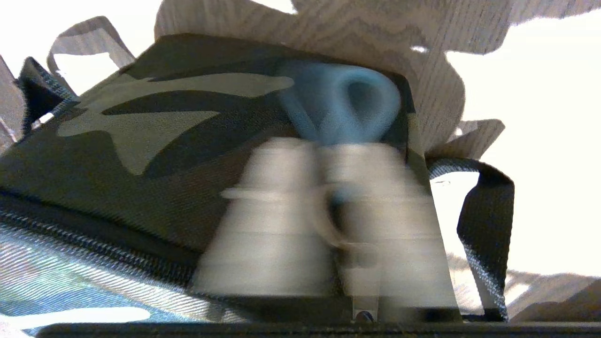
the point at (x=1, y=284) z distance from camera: 0.12 m
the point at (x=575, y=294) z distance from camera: 0.32 m
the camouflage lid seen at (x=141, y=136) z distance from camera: 0.13 m
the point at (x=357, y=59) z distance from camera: 0.21 m
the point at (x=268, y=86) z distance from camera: 0.16 m
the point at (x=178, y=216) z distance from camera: 0.11 m
